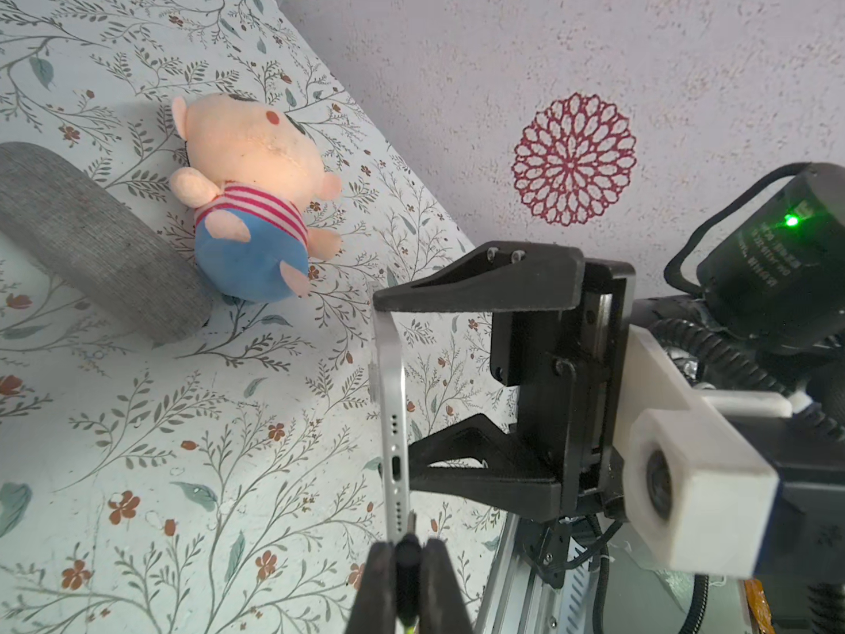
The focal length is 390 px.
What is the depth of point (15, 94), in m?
0.288
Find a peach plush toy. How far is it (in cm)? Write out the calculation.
Pixel: (249, 183)
Edge pixels: (255, 102), (255, 300)
Size in the image = 300 - 102 = 198 px
True size: about 15.9 cm
Distance from the camera = focal length * true size / size in the image = 390 * 15.9 / 198 = 31.3 cm
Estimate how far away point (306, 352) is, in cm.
34.2
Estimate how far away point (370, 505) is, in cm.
31.6
